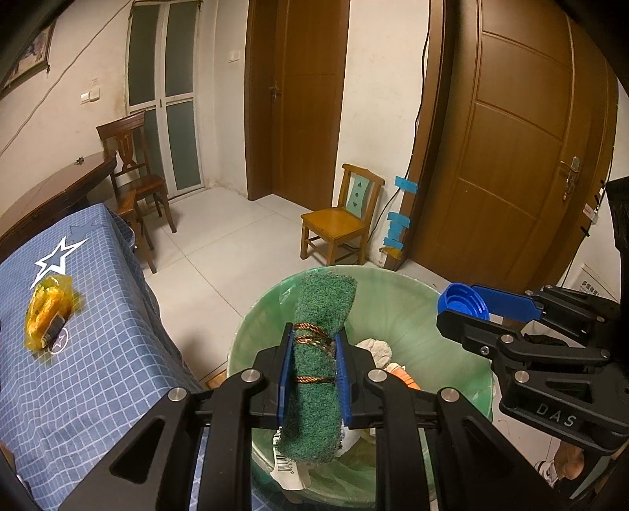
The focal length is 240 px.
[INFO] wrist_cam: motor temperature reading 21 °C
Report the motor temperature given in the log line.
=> The motor temperature is 21 °C.
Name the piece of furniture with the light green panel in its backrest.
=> A wooden chair
Measure how far the green-lined trash bin at <413, 303> and the small wooden chair at <338, 220> are from each other. In centimeters, please. A rough figure will do. Tell me briefly.
=> It comes to 96 centimetres.
If I'm looking through this camera, how far away is the small wooden chair at <338, 220>? In centimeters, please. A rough figure will do. Tell me briefly.
=> About 117 centimetres from the camera.
How far into the scene is the spot at <464, 301>, counting from the camera? In centimeters, please. A rough figure will do. Tell me briefly.
=> It's 14 centimetres away.
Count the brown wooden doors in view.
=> Two
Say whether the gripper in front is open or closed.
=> Closed on an object
Is the point at <499, 366> further back in the scene than the green-lined trash bin at <413, 303>?
=> no
